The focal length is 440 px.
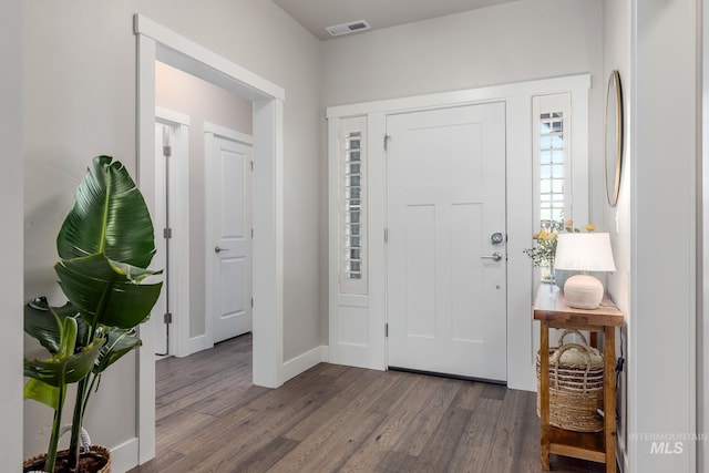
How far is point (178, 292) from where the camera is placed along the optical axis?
392 cm

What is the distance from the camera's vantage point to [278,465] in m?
2.11

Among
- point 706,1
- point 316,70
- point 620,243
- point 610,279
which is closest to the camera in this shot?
point 706,1

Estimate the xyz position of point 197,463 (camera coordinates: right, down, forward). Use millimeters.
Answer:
(-756, 1095, 2123)

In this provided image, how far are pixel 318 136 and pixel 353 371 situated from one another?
1.98 m

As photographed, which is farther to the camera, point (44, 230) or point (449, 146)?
point (449, 146)

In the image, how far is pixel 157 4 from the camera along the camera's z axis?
2221 millimetres

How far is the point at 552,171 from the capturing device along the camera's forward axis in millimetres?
3045

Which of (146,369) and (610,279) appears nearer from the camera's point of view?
(146,369)

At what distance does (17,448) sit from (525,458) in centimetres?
208

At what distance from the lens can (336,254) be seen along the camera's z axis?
372cm

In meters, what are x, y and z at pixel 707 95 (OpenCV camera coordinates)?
(1.14, -0.45, 1.42)

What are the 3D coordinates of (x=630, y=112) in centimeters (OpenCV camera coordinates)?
(110, -49, 175)

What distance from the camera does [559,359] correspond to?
2.19m

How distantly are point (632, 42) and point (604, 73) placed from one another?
123 cm

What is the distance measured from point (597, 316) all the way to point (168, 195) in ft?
11.4

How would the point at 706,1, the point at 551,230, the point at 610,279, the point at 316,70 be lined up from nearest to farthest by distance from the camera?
1. the point at 706,1
2. the point at 610,279
3. the point at 551,230
4. the point at 316,70

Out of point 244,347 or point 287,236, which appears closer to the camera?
point 287,236

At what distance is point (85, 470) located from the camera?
1.55 meters

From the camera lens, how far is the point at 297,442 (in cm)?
235

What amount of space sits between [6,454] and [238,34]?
8.25 ft

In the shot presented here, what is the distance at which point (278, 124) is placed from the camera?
3.22 meters

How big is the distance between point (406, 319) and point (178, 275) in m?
2.05
